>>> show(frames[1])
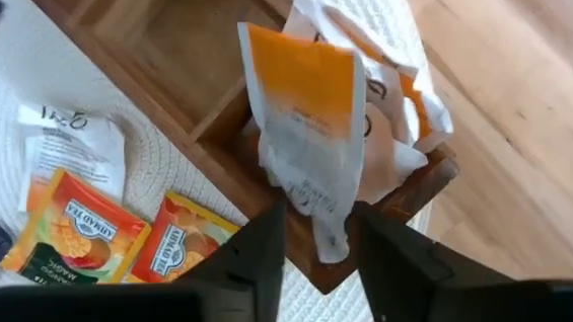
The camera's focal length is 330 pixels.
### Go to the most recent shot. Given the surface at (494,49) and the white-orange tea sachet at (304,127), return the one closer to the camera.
the white-orange tea sachet at (304,127)

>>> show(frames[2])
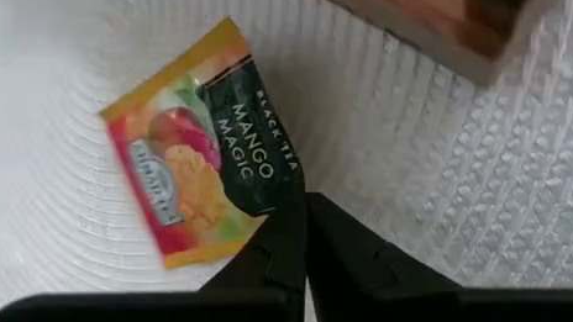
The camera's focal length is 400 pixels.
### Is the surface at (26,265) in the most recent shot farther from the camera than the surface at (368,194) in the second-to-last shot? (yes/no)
yes

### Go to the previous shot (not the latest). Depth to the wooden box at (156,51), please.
184mm

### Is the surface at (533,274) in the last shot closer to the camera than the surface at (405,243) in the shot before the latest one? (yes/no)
no

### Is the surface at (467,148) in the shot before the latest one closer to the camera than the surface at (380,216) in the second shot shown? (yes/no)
no

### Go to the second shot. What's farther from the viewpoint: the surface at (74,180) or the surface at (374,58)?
the surface at (74,180)

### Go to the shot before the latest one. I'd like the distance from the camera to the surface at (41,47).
204mm

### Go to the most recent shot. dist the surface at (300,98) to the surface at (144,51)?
72mm

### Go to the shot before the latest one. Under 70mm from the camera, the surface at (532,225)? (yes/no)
no

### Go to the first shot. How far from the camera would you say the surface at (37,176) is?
202mm

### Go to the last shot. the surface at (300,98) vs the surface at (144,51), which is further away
the surface at (144,51)

